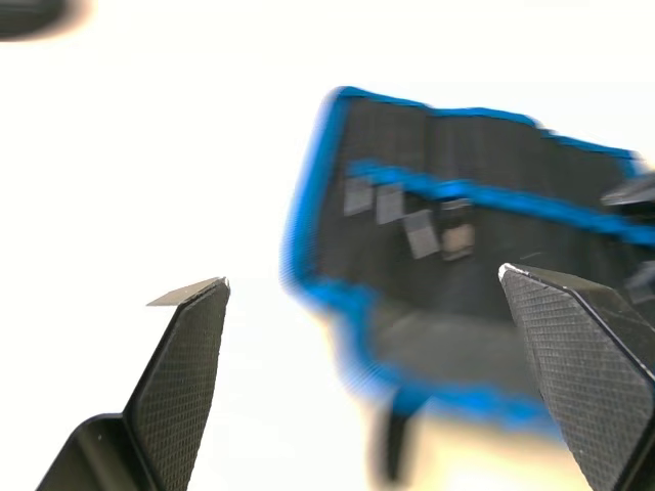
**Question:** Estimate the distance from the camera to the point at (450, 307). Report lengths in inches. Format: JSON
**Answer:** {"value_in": 7.1}

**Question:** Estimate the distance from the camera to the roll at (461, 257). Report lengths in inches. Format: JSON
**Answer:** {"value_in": 7.8}

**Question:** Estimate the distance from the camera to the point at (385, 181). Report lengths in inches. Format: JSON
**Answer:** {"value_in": 8.7}

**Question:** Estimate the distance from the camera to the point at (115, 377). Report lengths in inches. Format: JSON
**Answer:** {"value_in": 2.4}

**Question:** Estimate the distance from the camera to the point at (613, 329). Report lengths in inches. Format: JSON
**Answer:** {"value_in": 2.6}

